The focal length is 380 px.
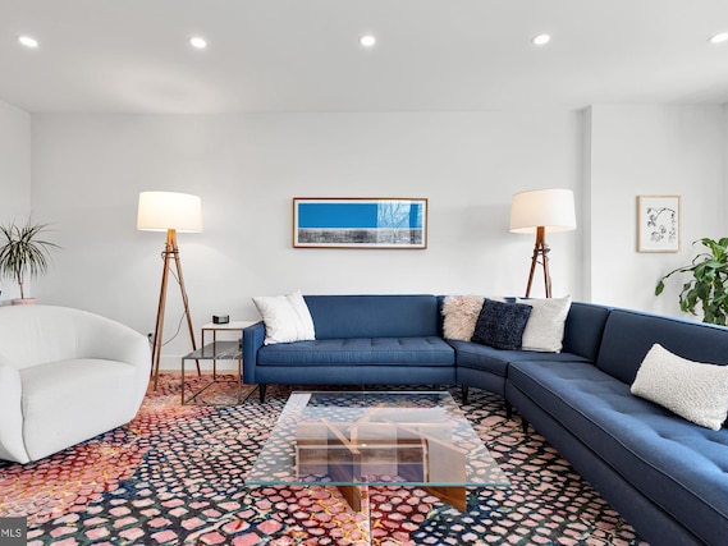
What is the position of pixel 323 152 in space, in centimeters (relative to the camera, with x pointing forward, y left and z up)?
(389, 42, 122)

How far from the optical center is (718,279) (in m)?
3.43

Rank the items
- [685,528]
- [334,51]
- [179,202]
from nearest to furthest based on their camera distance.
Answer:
[685,528] < [334,51] < [179,202]

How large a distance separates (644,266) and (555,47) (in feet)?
7.60

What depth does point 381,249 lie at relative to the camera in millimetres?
3918

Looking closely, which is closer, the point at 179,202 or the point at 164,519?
the point at 164,519

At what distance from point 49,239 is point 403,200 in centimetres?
365

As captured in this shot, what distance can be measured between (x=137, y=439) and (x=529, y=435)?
2469mm

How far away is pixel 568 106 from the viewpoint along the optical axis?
152 inches

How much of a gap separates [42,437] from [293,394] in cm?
133

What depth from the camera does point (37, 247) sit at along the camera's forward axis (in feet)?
12.4

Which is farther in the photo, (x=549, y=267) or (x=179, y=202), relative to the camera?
(x=549, y=267)

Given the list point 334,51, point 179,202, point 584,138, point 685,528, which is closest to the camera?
point 685,528

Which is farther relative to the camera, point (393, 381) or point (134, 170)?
point (134, 170)

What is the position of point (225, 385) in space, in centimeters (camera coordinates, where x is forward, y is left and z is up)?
(344, 126, -102)

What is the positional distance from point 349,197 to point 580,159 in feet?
7.71

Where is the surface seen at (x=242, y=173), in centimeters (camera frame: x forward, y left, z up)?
(387, 125, 102)

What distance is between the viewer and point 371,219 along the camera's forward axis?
3888 millimetres

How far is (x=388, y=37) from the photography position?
8.66 ft

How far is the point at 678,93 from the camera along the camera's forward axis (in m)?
3.63

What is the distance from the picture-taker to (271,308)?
3143 millimetres

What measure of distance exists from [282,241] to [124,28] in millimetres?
2052

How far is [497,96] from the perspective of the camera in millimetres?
3596
